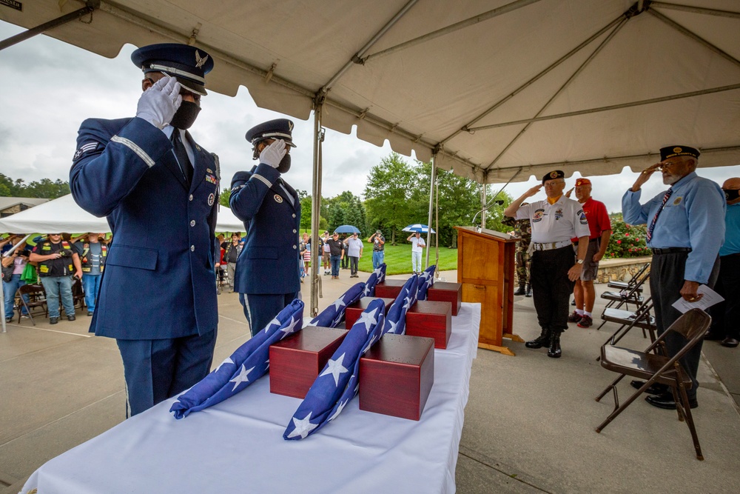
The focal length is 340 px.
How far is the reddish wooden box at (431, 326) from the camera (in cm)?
132.3
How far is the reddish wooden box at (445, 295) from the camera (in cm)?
181.9
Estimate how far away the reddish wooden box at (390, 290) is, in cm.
176.9
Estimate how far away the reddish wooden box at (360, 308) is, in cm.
135.9
